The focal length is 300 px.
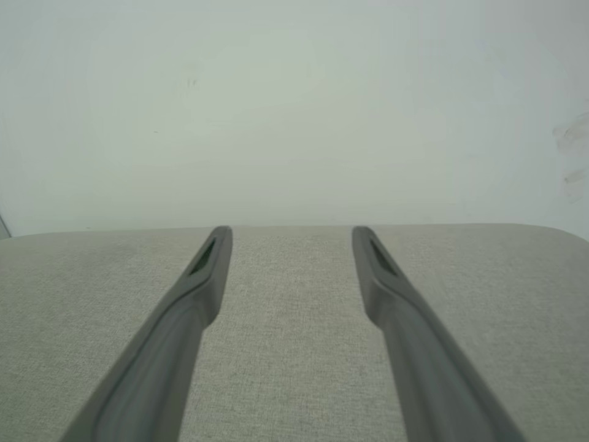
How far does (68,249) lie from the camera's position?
1.625ft

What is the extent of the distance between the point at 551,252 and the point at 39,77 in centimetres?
100.9

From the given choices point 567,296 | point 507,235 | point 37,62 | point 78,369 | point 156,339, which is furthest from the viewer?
point 37,62

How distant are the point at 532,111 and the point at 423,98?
0.204m

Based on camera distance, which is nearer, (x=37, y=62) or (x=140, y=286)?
(x=140, y=286)

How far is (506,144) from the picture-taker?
0.579 metres

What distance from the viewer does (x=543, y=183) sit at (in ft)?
1.966

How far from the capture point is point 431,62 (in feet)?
1.770

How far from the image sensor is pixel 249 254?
421mm

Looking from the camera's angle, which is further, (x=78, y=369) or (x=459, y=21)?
(x=459, y=21)

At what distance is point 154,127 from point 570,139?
84.4 cm

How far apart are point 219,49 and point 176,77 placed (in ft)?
0.352

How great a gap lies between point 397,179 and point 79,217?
800mm

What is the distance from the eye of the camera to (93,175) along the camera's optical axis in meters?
0.712

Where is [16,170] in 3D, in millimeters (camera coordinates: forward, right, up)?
(735, -723, 132)

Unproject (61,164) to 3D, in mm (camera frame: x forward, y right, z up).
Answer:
(713, -580, 140)

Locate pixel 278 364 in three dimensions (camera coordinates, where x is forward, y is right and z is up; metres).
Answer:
(0.255, -0.013, -0.122)

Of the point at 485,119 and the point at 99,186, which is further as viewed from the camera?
the point at 99,186

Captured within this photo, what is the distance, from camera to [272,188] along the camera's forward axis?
0.670 metres

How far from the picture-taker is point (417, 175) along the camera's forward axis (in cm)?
62.3

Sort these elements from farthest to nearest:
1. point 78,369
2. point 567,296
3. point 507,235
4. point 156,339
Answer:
1. point 507,235
2. point 567,296
3. point 78,369
4. point 156,339

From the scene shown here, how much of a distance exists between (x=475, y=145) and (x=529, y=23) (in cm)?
21.8

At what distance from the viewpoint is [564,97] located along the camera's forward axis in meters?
0.535
